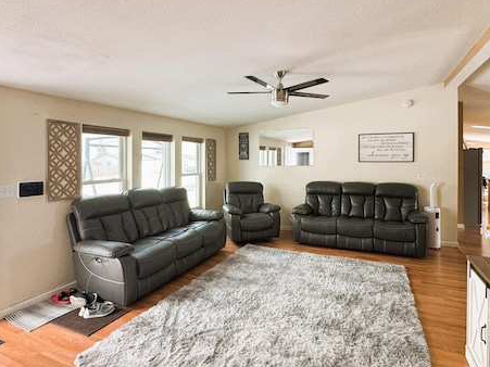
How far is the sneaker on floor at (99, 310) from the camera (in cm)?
257.4
